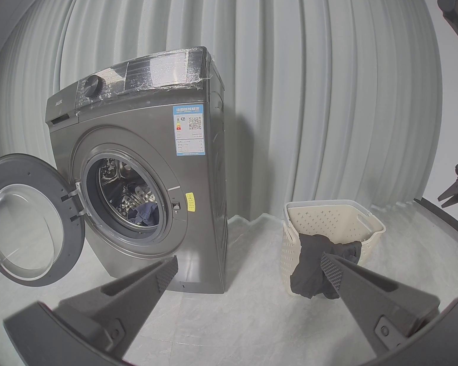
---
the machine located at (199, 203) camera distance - 389 millimetres
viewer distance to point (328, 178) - 943 millimetres
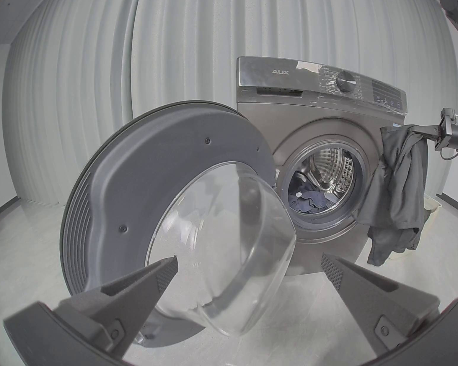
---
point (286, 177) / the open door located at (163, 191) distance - 370 millimetres
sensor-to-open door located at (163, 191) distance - 148 millimetres
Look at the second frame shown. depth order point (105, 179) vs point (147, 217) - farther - point (147, 217)
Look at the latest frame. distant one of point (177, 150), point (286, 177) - point (286, 177)
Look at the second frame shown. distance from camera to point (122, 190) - 115 millimetres
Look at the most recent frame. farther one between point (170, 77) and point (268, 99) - point (170, 77)
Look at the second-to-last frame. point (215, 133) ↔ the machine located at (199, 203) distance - 195 millimetres
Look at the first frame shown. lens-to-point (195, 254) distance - 468 millimetres
